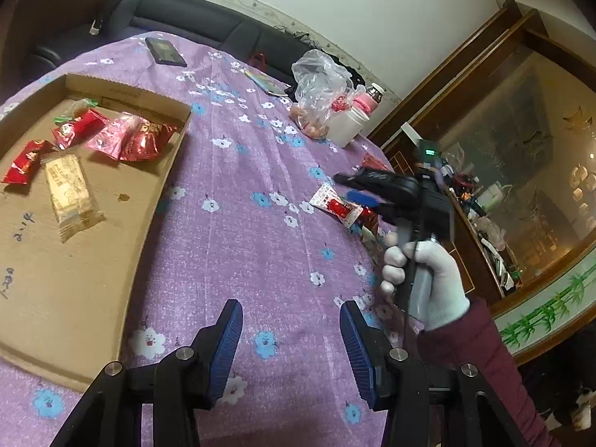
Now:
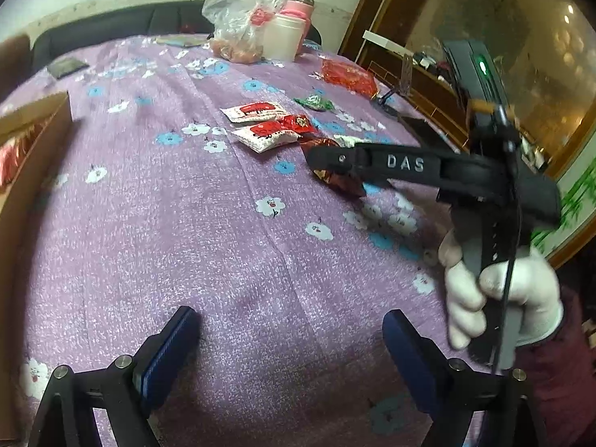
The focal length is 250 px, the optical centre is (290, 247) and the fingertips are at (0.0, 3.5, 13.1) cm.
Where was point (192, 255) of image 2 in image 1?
[275, 296]
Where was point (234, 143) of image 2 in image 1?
[302, 223]
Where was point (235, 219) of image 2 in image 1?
[299, 281]
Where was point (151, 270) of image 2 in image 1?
[252, 296]
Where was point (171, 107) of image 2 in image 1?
[262, 167]
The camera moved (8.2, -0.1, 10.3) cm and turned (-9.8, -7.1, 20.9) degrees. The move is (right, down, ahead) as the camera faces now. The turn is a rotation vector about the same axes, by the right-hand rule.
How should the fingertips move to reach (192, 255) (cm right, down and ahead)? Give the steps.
Same point in image 1: (275, 296)
Lens distortion: small
Corrected for the turn = (275, 296) rotated by (9.8, 7.1, -20.9) degrees = (316, 250)
Shift in x = 316 - 192 = 124 px
Pixels from centre = 316 - 290 = 26 px
Depth = (focal length · move right - pixels from centre · move ahead) / shift = (250 · 8.2 - 26 · 10.3) / 124 = (2050 - 267.8) / 124 = 1782.2 / 124 = 14.4 cm
Right of the camera ≈ -6.0 cm
Down from the camera ≈ 0.5 cm
Offset = (right, down, depth) - fingertips = (-6.0, 0.5, 14.4) - (0.0, 3.5, 13.1) = (-6.0, -3.0, 1.3) cm
Between the fingers? no
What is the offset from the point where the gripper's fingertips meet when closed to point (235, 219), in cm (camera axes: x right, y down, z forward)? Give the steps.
Same point in image 1: (299, 281)
Lens distortion: small
Corrected for the turn = (299, 281) rotated by (9.8, 7.1, -20.9) degrees = (333, 228)
Shift in x = 333 - 235 = 98 px
Pixels from centre = 333 - 290 = 43 px
Depth = (focal length · move right - pixels from centre · move ahead) / shift = (250 · 8.2 - 43 · 10.3) / 98 = (2050 - 442.9) / 98 = 1607.1 / 98 = 16.4 cm
Right of the camera = (x - centre x) · depth / focal length = (235 - 290) · 16.4 / 250 = -3.6 cm
Down from the camera = (y - centre y) · depth / focal length = (219 - 247) · 16.4 / 250 = -1.8 cm
Offset = (right, down, depth) - fingertips = (-3.6, -1.8, 16.4) - (0.0, 3.5, 13.1) = (-3.6, -5.3, 3.3) cm
Between the fingers? no
